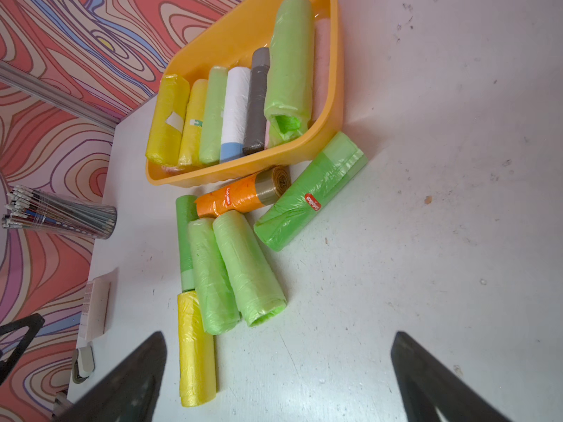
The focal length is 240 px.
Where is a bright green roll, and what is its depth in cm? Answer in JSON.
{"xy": [340, 160], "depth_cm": 25.2}
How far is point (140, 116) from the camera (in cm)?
66.9
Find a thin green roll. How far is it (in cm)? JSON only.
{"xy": [288, 106], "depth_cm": 24.0}
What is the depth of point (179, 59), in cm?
44.7
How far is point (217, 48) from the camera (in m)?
0.422
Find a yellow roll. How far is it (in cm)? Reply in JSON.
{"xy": [196, 341], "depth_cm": 32.4}
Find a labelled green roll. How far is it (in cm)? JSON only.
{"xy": [220, 312], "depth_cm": 30.1}
